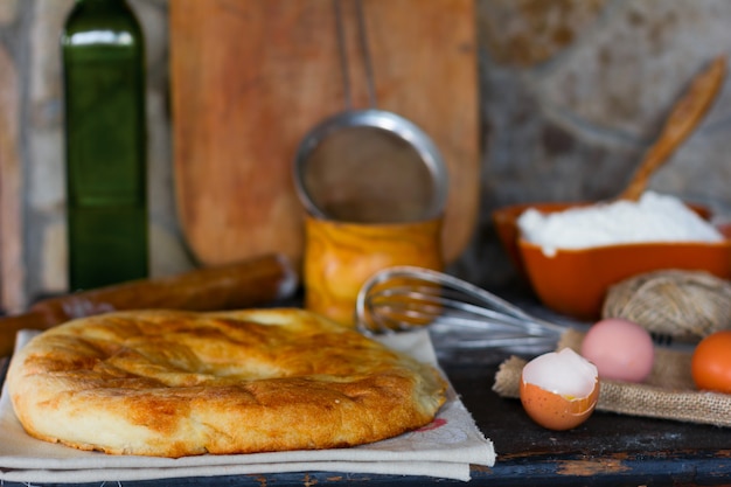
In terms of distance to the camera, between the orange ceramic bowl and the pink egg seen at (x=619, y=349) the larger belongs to the orange ceramic bowl.
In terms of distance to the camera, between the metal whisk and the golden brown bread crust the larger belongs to the metal whisk.
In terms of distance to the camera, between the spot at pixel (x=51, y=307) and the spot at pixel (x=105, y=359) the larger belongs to the spot at pixel (x=51, y=307).
